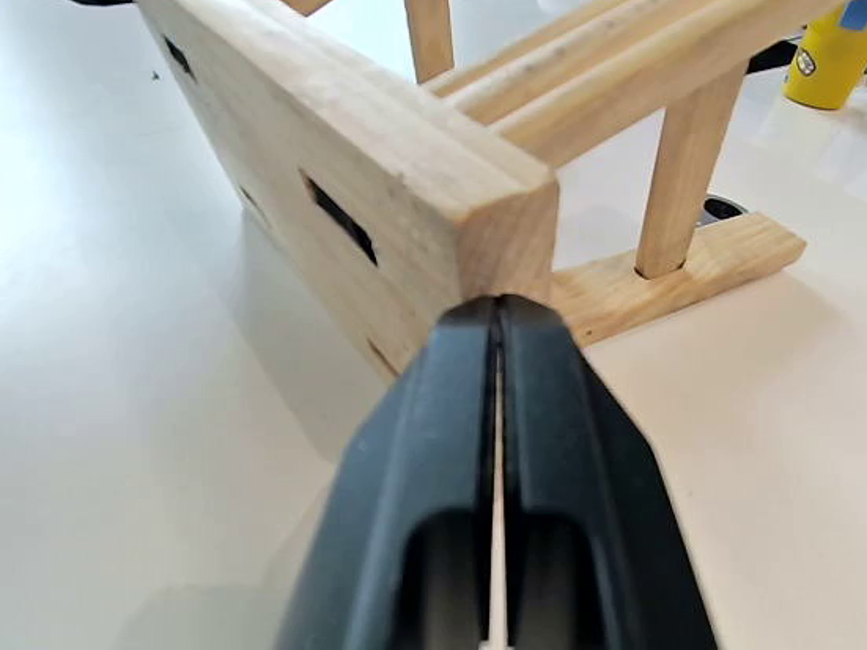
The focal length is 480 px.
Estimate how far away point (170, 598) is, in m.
0.149
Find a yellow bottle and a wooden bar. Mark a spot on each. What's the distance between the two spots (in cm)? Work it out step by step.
Yellow bottle: pixel (841, 44), depth ≈ 48.4 cm
Wooden bar: pixel (696, 121), depth ≈ 19.2 cm
Offset in the image plane ≈ 33.1 cm
Depth offset = 48.4 - 19.2 = 29.2 cm
Total distance = sqrt(offset in the image plane^2 + depth offset^2) = sqrt(33.1^2 + 29.2^2) = 44.1 cm
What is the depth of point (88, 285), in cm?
24.0
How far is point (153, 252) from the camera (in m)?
0.261
